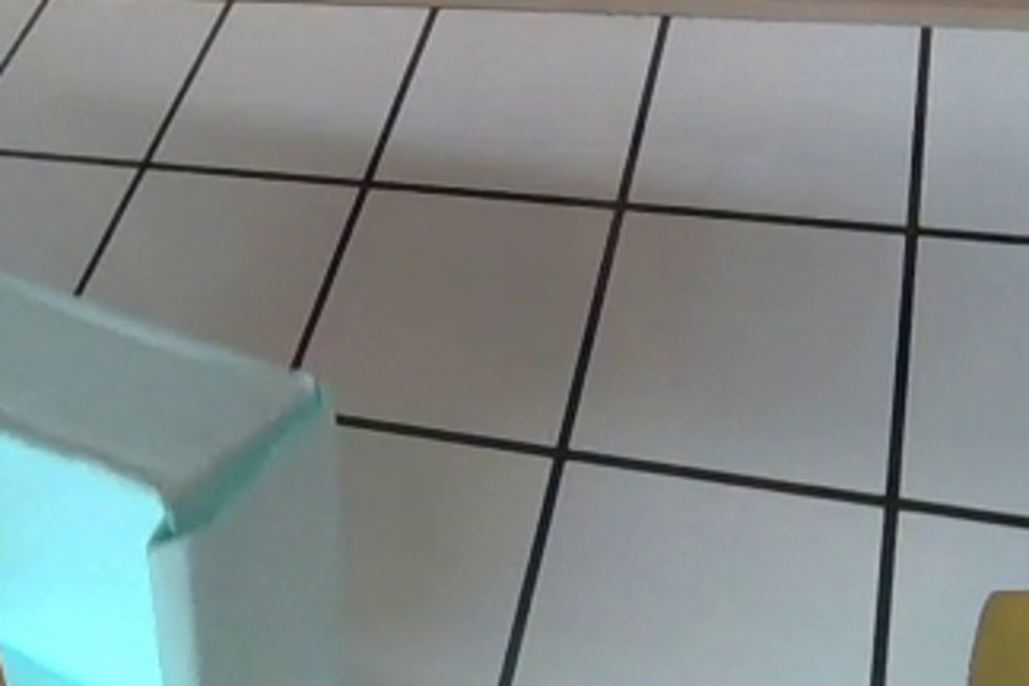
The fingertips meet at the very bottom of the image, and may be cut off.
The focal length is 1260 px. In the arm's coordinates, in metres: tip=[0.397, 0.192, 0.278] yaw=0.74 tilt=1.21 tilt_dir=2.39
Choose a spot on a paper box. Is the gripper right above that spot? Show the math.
Paper box: pixel (176, 497)
Going straight down, the gripper lands: below the picture
Gap right in the picture ≈ -0.054 m
Gap up in the picture ≈ 0.052 m
Picture right, in the arm's axes = (cos(yaw), sin(yaw)) = (cos(0.74), sin(0.74)) = (0.738, 0.674)
Picture up, in the arm's axes = (-sin(yaw), cos(yaw)) = (-0.674, 0.738)
Move = gap right × picture right + gap up × picture up = -0.054 × (0.738, 0.674) + 0.052 × (-0.674, 0.738) = (-0.075, 0.002) m
New position = tip + move = (0.397, 0.192) + (-0.075, 0.002) = (0.322, 0.194) m
Distance to move = √((-0.075)² + 0.002²) = 0.075 m
Lined up (within 0.02 m)? 0.075 ≥ 0.02, so no
